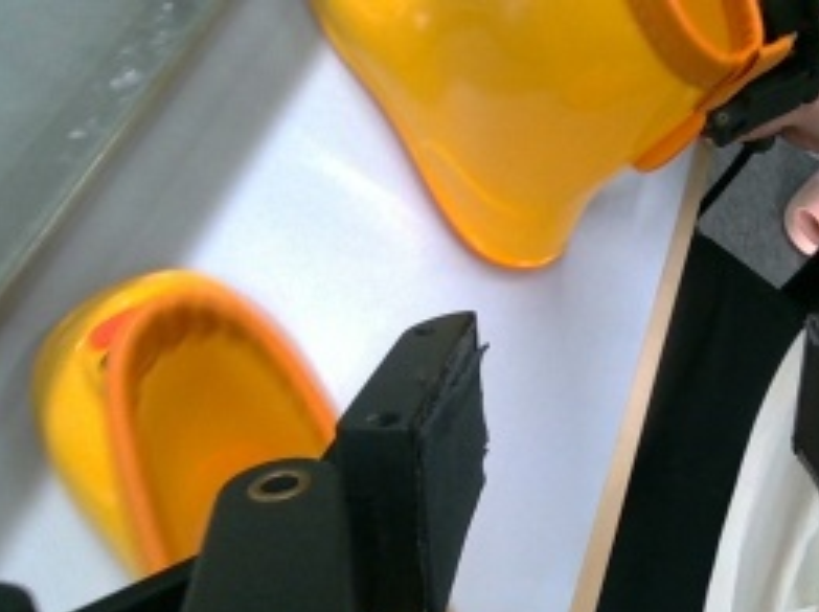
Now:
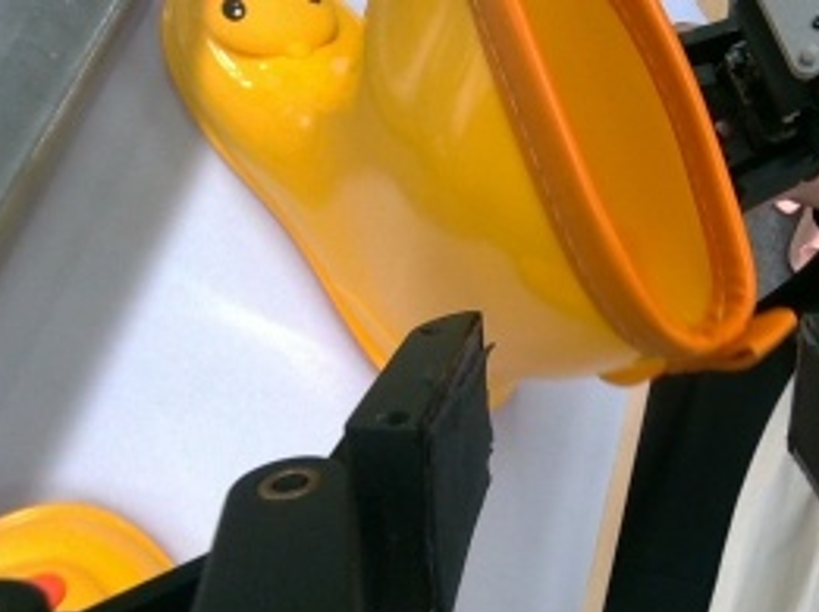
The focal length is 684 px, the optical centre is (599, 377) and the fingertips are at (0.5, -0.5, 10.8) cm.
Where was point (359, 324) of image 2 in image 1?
[438, 185]
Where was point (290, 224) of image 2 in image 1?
[388, 102]
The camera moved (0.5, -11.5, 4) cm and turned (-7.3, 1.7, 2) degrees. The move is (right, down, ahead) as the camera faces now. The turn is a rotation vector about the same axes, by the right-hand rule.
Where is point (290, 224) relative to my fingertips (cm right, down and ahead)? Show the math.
Match in image 1: (388, 102)
Lens distortion: small
Without the rotation = (388, 102) rotated by (7.3, -1.7, -2) degrees = (340, 0)
Shift in y = 0 − 224 = -224 px
Pixels from centre = 0 − 377 = -377 px
Depth = (focal length × move down − pixels from centre × move ahead) / shift = (684 × (-11.5) − (-377) × 4) / (-224) = (-7866 − (-1508)) / (-224) = -6358 / (-224) = 28.4 cm
Right of the camera = (x − centre x) × depth / focal length = (290 − 599) × 28.4 / 684 = -12.8 cm
Down from the camera = (y − centre y) × depth / focal length = (224 − 377) × 28.4 / 684 = -6.4 cm
Offset = (right, down, depth) − fingertips = (-12.8, -6.4, 28.4) − (0.5, -0.5, 10.8) = (-13.3, -5.9, 17.6) cm
Between the fingers? no
